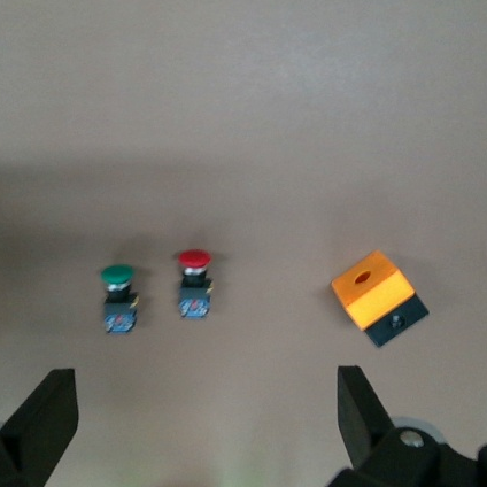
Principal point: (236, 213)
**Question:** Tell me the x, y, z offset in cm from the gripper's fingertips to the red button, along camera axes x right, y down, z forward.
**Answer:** -3.9, -0.7, 36.2

